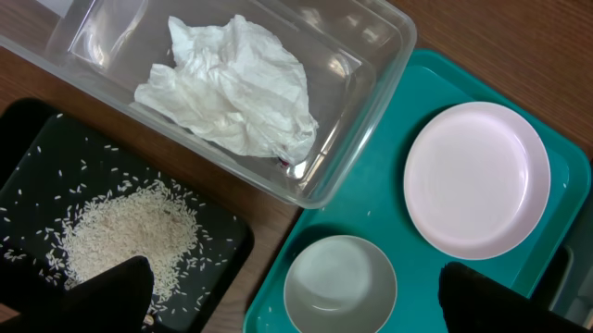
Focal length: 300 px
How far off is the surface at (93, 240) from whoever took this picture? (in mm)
about 326 mm
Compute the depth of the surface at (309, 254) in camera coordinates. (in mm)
about 350 mm
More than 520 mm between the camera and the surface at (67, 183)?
no
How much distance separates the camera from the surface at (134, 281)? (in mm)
about 85 mm
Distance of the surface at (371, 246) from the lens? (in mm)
about 342 mm
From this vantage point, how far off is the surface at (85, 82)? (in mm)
about 318 mm
